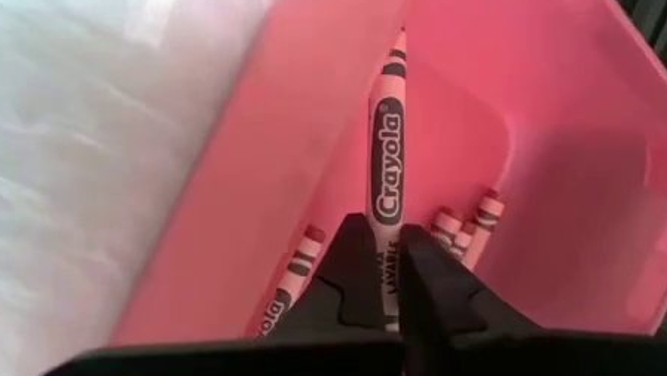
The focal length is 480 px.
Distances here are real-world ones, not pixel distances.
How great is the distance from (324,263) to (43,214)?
70mm

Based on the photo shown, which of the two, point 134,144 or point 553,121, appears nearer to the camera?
point 134,144

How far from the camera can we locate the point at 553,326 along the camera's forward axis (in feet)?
0.540

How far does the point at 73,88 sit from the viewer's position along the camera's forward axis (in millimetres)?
104

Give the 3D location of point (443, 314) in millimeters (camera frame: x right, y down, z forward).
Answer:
(15, 17, 67)

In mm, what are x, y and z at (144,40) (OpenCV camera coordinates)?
(-43, -34, 108)

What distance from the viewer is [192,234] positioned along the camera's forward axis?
114 millimetres

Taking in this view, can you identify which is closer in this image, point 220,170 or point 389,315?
point 389,315

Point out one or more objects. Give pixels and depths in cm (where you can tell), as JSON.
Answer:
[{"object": "red tray", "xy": [559, 89]}, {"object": "red crayon", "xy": [389, 171], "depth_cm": 9.9}]

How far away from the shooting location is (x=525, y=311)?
0.569ft

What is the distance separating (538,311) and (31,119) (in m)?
0.163

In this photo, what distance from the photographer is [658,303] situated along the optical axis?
0.141 meters

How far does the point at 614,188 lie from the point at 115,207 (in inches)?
5.85

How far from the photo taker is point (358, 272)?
0.258 feet

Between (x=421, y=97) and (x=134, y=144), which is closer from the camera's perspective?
(x=134, y=144)

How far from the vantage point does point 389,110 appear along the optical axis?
99 mm

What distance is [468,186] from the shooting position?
0.568 feet

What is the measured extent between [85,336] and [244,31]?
3.40 inches
